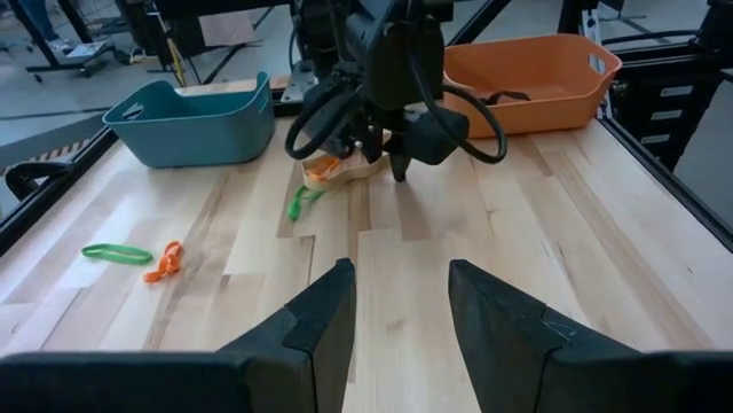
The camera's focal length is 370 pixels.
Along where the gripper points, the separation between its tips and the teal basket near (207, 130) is 14.4 in.
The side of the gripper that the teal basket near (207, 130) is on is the left.
